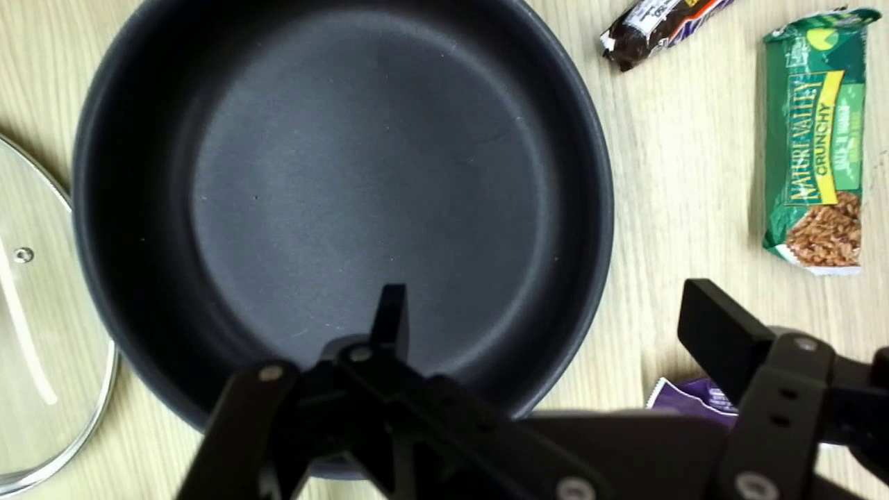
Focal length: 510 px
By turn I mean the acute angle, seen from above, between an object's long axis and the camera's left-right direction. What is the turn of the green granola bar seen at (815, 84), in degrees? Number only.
87
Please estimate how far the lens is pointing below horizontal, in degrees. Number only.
78
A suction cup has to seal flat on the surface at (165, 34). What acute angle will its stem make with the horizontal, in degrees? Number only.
4
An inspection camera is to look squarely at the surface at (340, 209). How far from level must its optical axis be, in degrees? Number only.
89
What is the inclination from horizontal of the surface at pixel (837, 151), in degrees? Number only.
1
